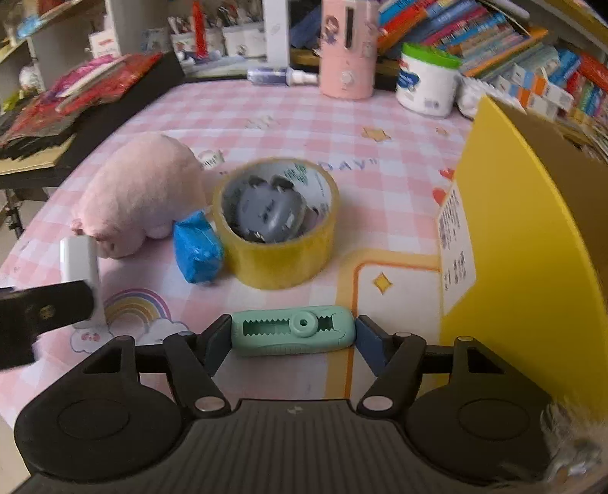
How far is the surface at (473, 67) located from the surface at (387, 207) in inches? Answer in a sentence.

The vector from the surface at (473, 67) to the surface at (387, 207) has a length of 18.5 inches.

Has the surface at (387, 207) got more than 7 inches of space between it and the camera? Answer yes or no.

yes

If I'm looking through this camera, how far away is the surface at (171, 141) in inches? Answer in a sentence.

Measured from the camera, the surface at (171, 141) is 7.4 inches away.

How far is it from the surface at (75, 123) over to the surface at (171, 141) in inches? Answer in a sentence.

Measured point to point, the surface at (75, 123) and the surface at (171, 141) are 13.6 inches apart.

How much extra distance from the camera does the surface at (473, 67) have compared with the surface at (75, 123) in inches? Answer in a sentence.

The surface at (473, 67) sits deeper in the scene than the surface at (75, 123), by 3.5 inches.

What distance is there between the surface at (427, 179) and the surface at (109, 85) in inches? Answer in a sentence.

The segment joining the surface at (427, 179) and the surface at (109, 85) has a length of 20.6 inches.

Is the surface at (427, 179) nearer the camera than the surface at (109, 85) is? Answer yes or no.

yes

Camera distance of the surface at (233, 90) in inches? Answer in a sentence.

Measured from the camera, the surface at (233, 90) is 16.8 inches away.

